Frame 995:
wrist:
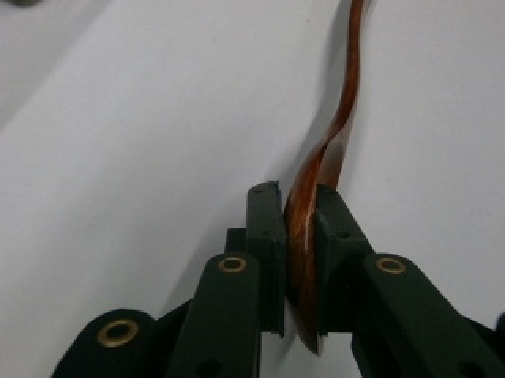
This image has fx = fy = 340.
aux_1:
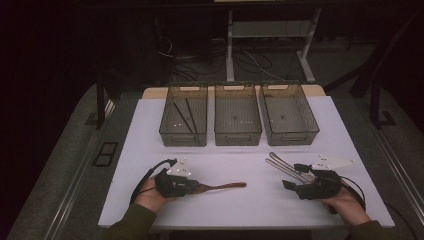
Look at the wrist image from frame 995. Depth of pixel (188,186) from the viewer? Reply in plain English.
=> It's roughly 135 mm from the lens.
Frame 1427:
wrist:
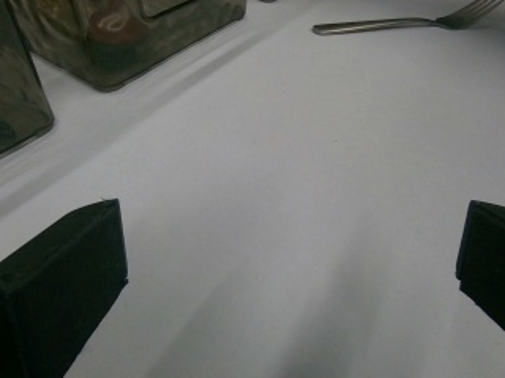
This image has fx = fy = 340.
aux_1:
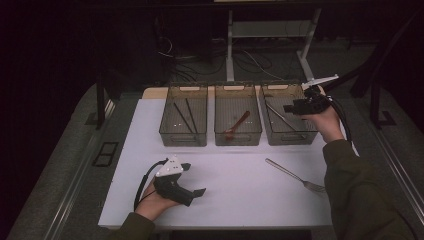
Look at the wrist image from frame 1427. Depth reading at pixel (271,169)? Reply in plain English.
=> 180 mm from the camera.
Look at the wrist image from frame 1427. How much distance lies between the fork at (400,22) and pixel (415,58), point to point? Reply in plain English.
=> It comes to 57 mm.
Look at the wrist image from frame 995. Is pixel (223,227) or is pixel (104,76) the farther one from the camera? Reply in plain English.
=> I think pixel (104,76).
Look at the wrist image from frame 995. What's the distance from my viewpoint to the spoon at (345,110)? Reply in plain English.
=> Somewhere near 140 mm.
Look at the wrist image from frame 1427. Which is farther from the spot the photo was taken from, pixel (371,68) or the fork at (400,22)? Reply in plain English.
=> Probably the fork at (400,22).
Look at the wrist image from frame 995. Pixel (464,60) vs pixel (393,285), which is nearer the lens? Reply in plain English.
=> Pixel (393,285) is closest.
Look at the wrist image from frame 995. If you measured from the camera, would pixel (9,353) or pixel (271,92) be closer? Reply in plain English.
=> Pixel (9,353) sits closer.
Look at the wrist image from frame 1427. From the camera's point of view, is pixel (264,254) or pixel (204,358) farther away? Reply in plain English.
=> Pixel (264,254) is the more distant one.
